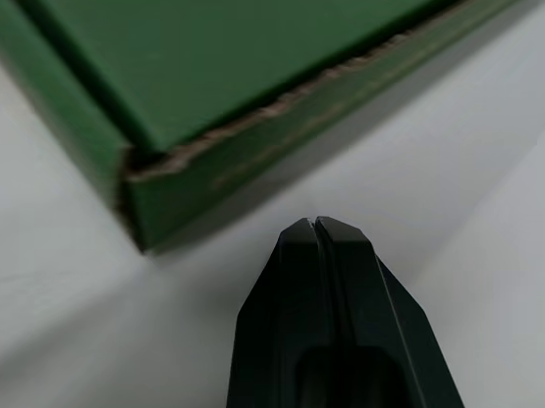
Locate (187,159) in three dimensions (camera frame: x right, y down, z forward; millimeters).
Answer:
(-14, -7, 64)

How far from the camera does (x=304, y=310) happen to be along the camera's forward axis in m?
0.06

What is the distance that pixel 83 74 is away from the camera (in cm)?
6.4

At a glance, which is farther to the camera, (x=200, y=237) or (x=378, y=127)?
(x=378, y=127)

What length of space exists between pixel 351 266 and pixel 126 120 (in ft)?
0.15

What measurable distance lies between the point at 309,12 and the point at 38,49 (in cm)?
5.0

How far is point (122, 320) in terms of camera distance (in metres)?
0.09

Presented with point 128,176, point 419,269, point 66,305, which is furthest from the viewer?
point 419,269

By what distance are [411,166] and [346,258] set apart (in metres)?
0.06

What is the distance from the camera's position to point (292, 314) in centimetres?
6.2

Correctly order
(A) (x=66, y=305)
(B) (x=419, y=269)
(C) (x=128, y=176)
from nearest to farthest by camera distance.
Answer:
(C) (x=128, y=176) → (A) (x=66, y=305) → (B) (x=419, y=269)

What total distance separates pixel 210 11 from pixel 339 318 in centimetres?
5.9

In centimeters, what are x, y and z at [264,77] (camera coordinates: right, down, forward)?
(-0.1, -2.2, 6.8)

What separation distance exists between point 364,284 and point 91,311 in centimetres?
5.8

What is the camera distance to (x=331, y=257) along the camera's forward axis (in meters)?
0.07

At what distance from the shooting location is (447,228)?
11.8cm

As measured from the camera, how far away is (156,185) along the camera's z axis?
0.225 ft

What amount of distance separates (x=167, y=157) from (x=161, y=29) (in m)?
0.02

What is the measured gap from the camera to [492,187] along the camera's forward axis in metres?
0.13

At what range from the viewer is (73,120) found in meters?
0.07

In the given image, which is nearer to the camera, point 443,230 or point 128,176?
point 128,176

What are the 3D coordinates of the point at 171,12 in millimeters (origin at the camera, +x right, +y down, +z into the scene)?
(-18, -34, 67)
